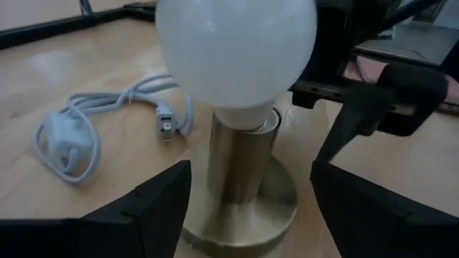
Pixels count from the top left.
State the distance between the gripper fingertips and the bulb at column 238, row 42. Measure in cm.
5.9
